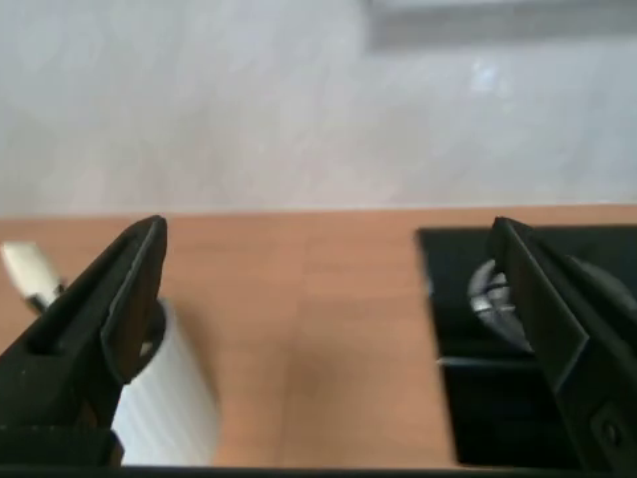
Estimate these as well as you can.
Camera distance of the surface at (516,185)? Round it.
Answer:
Somewhere near 78 cm.
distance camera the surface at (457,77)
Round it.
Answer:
Maybe 68 cm.
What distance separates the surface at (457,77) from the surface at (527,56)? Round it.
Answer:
10 cm
